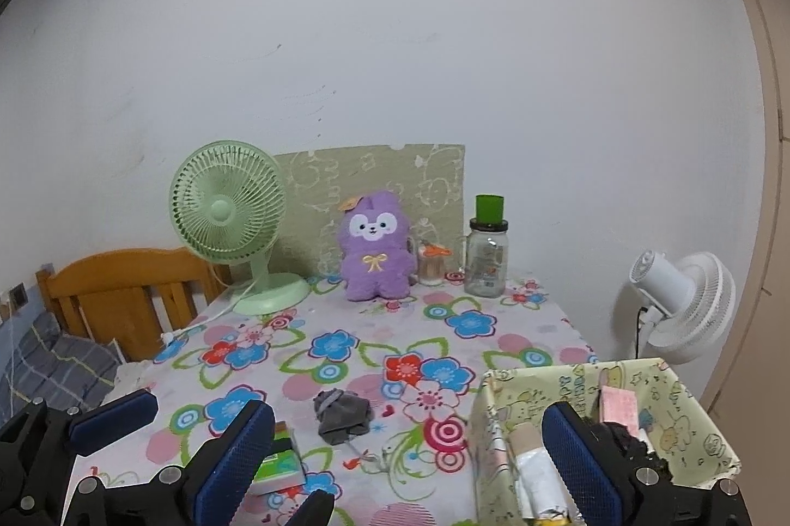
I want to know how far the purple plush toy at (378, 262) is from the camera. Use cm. 60.3
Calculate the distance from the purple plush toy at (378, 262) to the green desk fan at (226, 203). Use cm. 28.7
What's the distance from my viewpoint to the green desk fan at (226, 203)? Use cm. 45.2
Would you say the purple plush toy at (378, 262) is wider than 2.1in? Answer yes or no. yes
